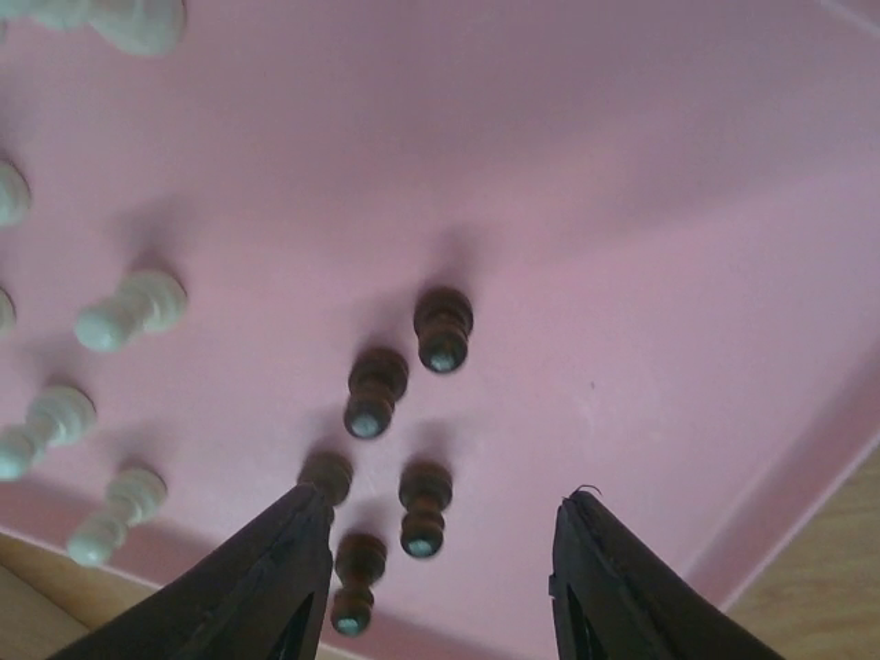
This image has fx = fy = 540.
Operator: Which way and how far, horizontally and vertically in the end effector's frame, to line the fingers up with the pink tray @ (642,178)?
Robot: Right 5 cm, then up 5 cm.
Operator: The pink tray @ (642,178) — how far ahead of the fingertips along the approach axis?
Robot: Roughly 6 cm.
